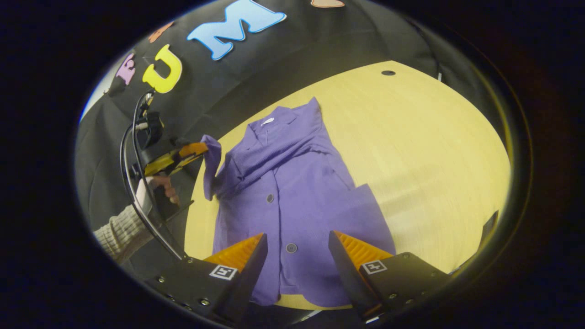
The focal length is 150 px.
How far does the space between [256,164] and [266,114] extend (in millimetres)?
324

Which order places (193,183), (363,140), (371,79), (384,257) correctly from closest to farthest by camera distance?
(384,257)
(363,140)
(371,79)
(193,183)

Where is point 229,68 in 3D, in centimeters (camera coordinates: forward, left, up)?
(41.6, 25.4, 45.4)

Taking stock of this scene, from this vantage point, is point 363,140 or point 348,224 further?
point 363,140

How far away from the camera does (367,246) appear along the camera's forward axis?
0.323 ft

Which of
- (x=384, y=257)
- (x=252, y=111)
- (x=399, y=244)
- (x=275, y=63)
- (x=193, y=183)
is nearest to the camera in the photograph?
(x=384, y=257)

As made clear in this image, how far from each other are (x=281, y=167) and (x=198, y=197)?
1.512 feet

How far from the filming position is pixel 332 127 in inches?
12.97

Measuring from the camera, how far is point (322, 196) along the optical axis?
23.5 cm

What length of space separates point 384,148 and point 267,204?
0.259 metres

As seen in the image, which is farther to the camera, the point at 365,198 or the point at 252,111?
the point at 252,111

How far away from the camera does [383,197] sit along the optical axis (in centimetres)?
18.9

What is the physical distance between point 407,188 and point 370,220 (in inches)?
3.22

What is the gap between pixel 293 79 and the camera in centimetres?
49.8

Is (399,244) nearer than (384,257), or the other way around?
(384,257)

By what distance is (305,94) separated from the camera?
1.630ft

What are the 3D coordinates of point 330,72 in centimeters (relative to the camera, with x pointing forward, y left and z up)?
(47.4, -15.5, 44.8)

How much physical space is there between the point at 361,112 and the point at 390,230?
11.60 inches

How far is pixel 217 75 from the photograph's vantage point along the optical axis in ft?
1.426

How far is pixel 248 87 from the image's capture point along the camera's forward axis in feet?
1.682

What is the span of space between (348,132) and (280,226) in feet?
0.844

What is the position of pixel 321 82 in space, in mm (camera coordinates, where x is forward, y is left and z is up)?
(499, -116, 398)

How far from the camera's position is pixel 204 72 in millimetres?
411
